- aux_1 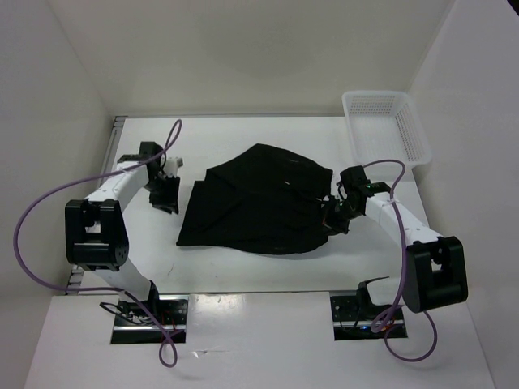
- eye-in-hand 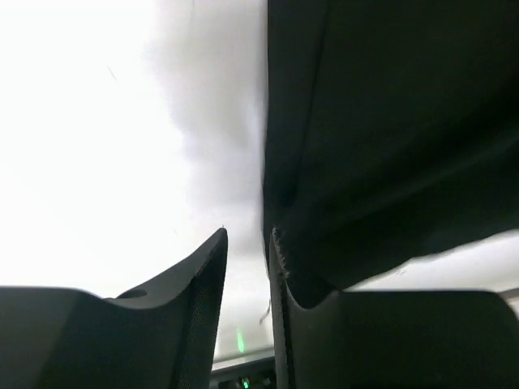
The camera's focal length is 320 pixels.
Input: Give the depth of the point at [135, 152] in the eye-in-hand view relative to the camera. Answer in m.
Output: The photo places the point at [135, 152] in the eye-in-hand view at a depth of 0.171 m.
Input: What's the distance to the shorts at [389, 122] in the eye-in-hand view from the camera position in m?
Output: The camera sees the shorts at [389, 122] in the eye-in-hand view at a depth of 0.180 m.
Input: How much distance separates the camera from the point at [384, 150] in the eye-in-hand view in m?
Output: The distance from the camera to the point at [384, 150] in the eye-in-hand view comes out to 0.192 m.
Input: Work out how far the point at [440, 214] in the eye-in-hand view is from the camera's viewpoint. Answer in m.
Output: The point at [440, 214] in the eye-in-hand view lies at roughly 0.234 m from the camera.
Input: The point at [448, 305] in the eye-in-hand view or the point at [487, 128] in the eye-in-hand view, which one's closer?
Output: Comparing the point at [487, 128] in the eye-in-hand view and the point at [448, 305] in the eye-in-hand view, the smaller distance from the camera belongs to the point at [448, 305] in the eye-in-hand view.
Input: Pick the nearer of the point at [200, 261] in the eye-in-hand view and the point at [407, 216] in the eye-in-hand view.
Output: Of the point at [200, 261] in the eye-in-hand view and the point at [407, 216] in the eye-in-hand view, the shallower in depth is the point at [200, 261] in the eye-in-hand view.
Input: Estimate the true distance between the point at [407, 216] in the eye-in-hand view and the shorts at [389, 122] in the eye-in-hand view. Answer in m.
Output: The real-world distance between the point at [407, 216] in the eye-in-hand view and the shorts at [389, 122] in the eye-in-hand view is approximately 0.083 m.
